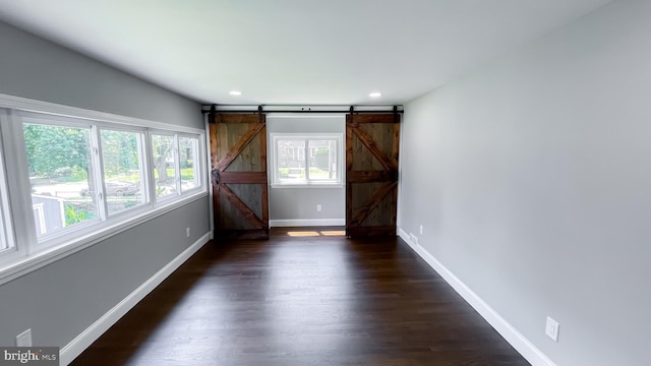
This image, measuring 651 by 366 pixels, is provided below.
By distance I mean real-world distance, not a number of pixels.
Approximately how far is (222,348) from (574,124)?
114 inches

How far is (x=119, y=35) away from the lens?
70.6 inches

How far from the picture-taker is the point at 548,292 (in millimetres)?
1849

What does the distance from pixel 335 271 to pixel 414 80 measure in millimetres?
2484

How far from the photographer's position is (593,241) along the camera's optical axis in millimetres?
1560

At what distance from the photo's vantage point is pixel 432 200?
363 cm

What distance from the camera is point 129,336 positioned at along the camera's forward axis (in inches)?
89.2

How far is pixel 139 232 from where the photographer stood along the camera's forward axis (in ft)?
9.34

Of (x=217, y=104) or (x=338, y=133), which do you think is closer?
(x=217, y=104)

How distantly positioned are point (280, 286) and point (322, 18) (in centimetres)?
268

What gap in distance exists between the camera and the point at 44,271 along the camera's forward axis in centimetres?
182

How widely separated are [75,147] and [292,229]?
3681 mm

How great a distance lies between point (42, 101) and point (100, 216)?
104 centimetres

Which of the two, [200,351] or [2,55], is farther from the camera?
[200,351]

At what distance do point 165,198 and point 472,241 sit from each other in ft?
12.0

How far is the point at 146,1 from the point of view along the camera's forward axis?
1390 millimetres

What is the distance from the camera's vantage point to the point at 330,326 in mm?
2379

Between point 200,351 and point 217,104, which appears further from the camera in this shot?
point 217,104

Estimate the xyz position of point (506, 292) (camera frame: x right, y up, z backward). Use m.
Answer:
(1.51, -0.92, -2.27)

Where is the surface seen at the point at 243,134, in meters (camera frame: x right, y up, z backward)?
(-1.41, 0.83, -4.65)

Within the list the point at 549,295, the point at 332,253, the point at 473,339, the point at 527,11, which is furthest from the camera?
the point at 332,253

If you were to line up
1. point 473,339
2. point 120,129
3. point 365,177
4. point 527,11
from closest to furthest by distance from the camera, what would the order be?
point 527,11
point 473,339
point 120,129
point 365,177

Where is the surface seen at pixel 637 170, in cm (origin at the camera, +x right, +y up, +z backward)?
(154, 6, -134)
